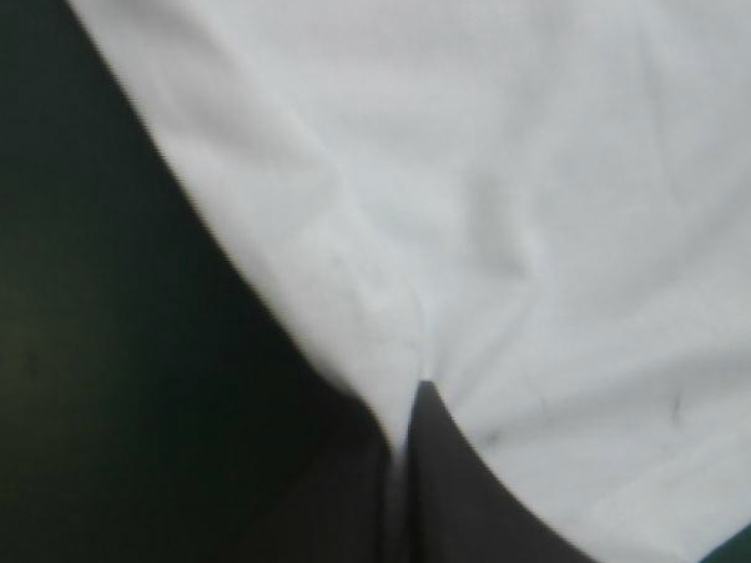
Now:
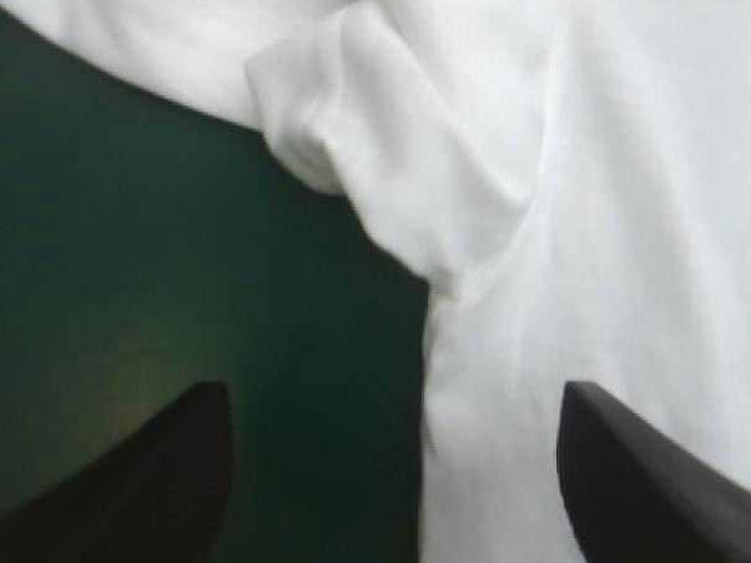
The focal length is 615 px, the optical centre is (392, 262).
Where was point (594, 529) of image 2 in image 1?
on the gripper
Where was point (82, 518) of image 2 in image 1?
on the gripper
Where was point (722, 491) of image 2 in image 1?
on the gripper
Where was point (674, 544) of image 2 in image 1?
on the gripper
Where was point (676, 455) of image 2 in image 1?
on the gripper
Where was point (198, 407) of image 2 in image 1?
on the gripper
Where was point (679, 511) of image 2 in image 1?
on the gripper
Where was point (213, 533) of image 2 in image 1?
on the gripper
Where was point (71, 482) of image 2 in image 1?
on the gripper
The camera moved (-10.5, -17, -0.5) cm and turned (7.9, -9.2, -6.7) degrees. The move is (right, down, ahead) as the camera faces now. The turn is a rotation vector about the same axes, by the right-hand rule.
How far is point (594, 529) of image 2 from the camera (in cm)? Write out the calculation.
In image 1: it moves with the camera, so can't triangulate
Estimated depth ≈ 10.3 cm
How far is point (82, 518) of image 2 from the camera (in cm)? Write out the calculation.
In image 1: it moves with the camera, so can't triangulate
Estimated depth ≈ 7.3 cm
